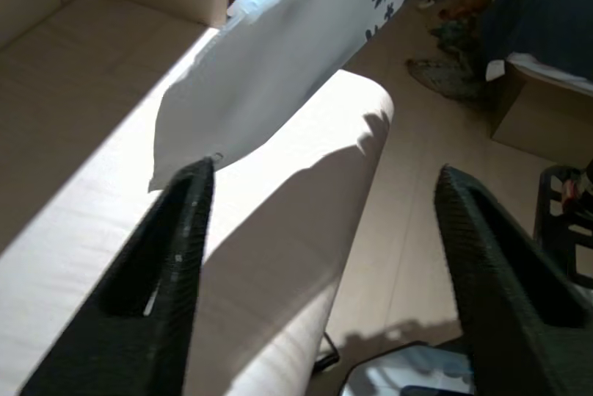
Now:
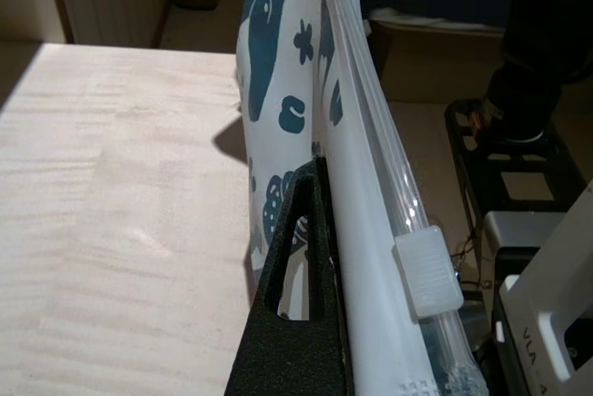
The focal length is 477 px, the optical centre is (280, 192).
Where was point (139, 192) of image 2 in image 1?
[247, 165]
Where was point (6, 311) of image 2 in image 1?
[136, 220]
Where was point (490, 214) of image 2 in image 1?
hidden
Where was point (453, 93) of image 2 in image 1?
[574, 156]
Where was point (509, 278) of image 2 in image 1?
hidden
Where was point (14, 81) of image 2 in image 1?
[181, 53]
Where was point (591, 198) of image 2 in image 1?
out of view
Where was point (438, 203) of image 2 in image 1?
hidden
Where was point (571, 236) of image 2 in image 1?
out of view
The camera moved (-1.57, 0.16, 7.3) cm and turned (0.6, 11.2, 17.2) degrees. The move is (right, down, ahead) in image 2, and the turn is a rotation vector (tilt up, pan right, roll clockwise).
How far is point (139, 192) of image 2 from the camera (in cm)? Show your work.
Match in image 1: (247, 165)
Lens distortion: small
Without the rotation = (247, 165) rotated by (-0.6, -11.2, -17.2) degrees = (146, 195)
Shift in x = 146 - 139 = 7 px, too small to triangulate
Depth by eye ≈ 30.0 cm
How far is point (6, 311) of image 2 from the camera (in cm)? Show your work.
Match in image 1: (136, 220)
Lens distortion: small
Without the rotation = (136, 220) rotated by (-0.6, -11.2, -17.2) degrees = (45, 287)
Shift in x = 45 - 6 = 39 px
Pixels from centre = 45 - 280 = -235 px
Depth = (focal length · move right - pixels from centre · move ahead) / shift = (477 · (-1.57) - (-235) · 7.3) / 39 = (-748.89 - (-1715.5)) / 39 = 966.61 / 39 = 24.8 cm
